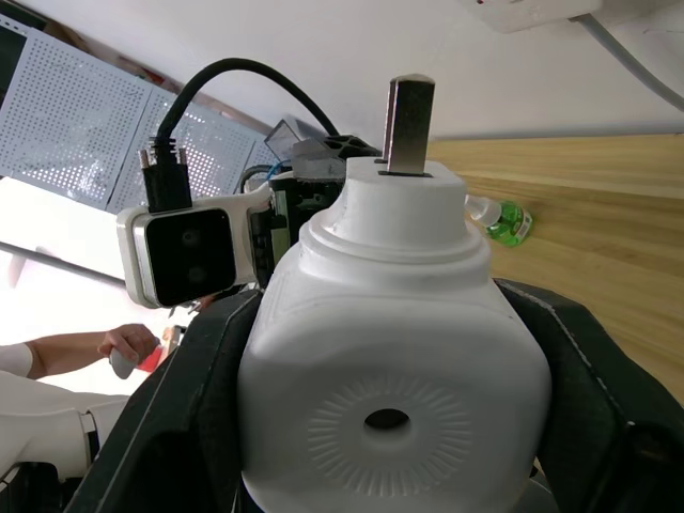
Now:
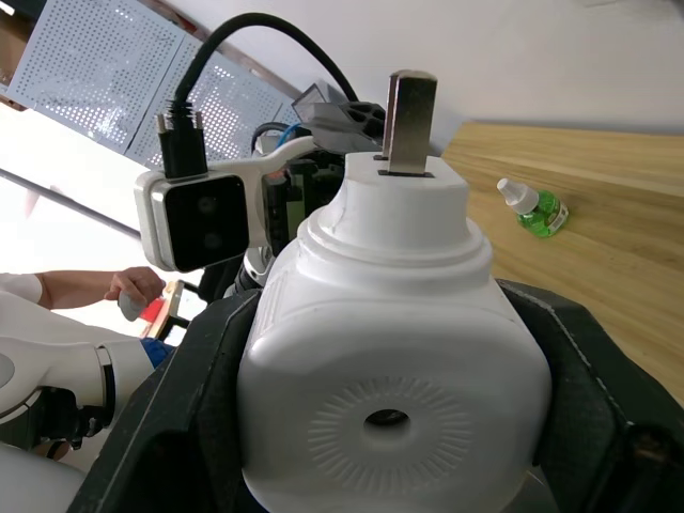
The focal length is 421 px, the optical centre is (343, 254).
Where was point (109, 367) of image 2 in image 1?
[94, 433]
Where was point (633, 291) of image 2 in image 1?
[600, 289]
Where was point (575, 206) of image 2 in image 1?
[538, 213]
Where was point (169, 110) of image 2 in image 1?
moved
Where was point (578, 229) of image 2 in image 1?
[543, 234]
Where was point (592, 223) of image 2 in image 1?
[555, 228]
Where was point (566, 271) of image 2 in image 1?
[538, 277]
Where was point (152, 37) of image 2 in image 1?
[121, 94]
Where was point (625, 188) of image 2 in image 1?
[581, 191]
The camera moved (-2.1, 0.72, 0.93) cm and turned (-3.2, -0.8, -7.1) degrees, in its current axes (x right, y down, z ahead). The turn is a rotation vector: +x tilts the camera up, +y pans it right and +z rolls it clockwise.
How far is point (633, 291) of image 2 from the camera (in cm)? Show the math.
Same point in image 1: (600, 289)
Lens distortion: small
Corrected for the turn = (600, 289) rotated by (3.2, 0.8, 7.1) degrees = (602, 298)
Disparity in x = 602 - 633 = -31 px
Pixels from centre = 602 - 343 = 259 px
Depth = (focal length * move right - pixels from centre * move ahead) / disparity = (421 * (-2.1) - 259 * 0.93) / (-31) = (-884.1 - 240.87) / (-31) = -1124.97 / (-31) = 36.3 cm
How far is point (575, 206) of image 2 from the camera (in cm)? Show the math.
Same point in image 1: (538, 213)
Lens distortion: small
Corrected for the turn = (538, 213) rotated by (3.2, 0.8, 7.1) degrees = (551, 214)
Disparity in x = 551 - 575 = -24 px
Pixels from centre = 551 - 343 = 208 px
Depth = (focal length * move right - pixels from centre * move ahead) / disparity = (421 * (-2.1) - 208 * 0.93) / (-24) = (-884.1 - 193.44) / (-24) = -1077.54 / (-24) = 44.9 cm
